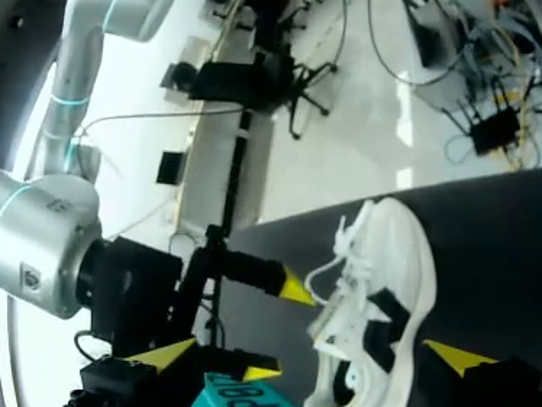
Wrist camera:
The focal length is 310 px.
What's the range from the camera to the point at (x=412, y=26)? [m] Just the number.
0.80
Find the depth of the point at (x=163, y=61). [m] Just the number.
3.25
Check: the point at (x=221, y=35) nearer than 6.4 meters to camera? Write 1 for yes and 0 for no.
1
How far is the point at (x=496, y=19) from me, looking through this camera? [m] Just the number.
0.64
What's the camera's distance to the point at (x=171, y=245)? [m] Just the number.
3.03
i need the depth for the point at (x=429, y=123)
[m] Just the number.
1.25
